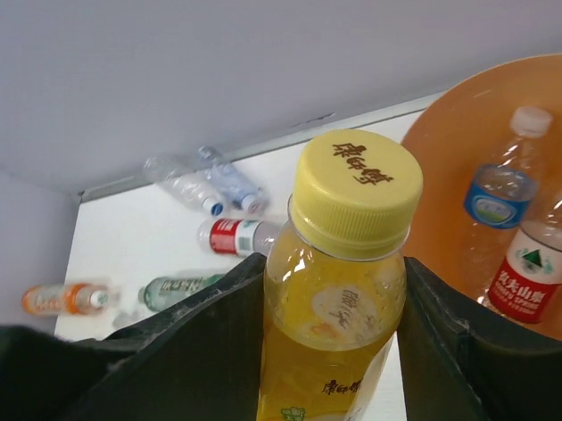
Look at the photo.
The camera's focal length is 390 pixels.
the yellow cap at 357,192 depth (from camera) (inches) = 3
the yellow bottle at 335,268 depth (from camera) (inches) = 4
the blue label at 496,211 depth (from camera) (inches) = 15
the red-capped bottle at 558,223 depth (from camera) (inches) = 15
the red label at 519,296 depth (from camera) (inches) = 16
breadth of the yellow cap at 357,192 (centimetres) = 3
